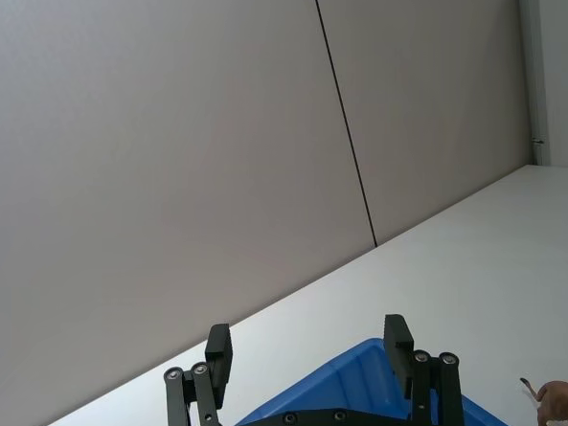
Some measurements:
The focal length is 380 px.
Measured from the camera, the spot at pixel (52, 306) is 44.9 centimeters away.
When the spot at pixel (185, 179) and the spot at pixel (26, 171) are compared by camera distance, the farther is the spot at pixel (185, 179).
The spot at pixel (185, 179) and the spot at pixel (505, 396) are 42.2 centimeters apart.
The z-distance from the camera to the spot at pixel (505, 396) is 33.0 centimeters.
In this image, the depth of the spot at pixel (390, 270) is roughly 57.3 centimeters.
The camera's distance to the spot at pixel (210, 411) comes out to 14.2 centimeters.
